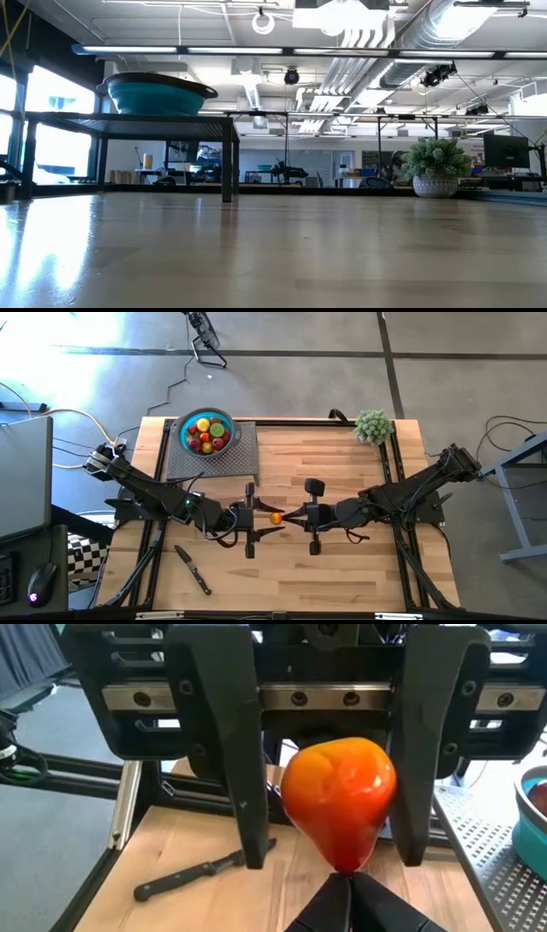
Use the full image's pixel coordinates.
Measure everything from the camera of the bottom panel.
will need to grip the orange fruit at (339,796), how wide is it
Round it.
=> 3 cm
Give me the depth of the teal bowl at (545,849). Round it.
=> 39 cm
